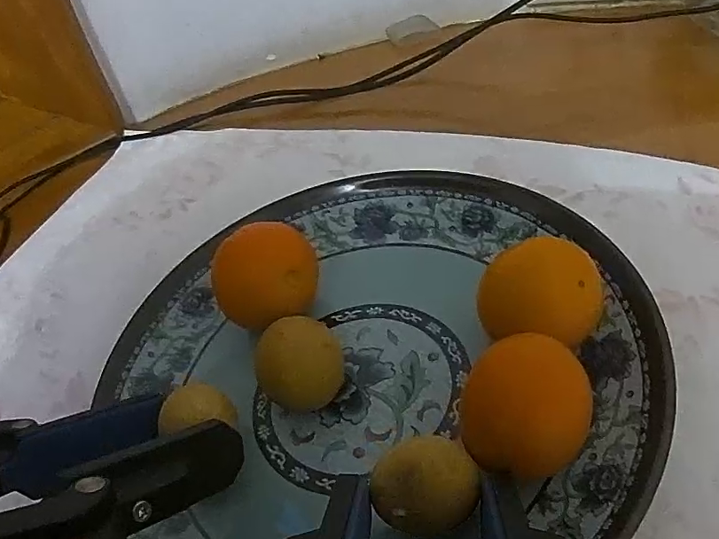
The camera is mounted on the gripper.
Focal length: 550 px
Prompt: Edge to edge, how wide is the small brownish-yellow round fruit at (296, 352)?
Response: 2.6 centimetres

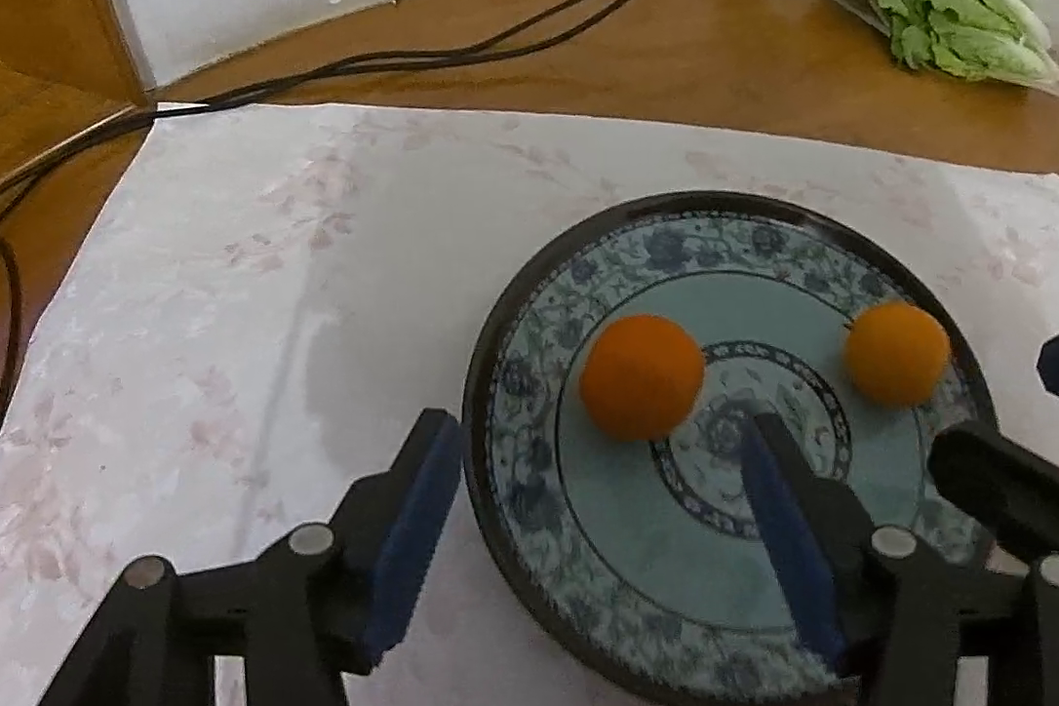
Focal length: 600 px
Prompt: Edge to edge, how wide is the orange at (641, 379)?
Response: 3.2 centimetres

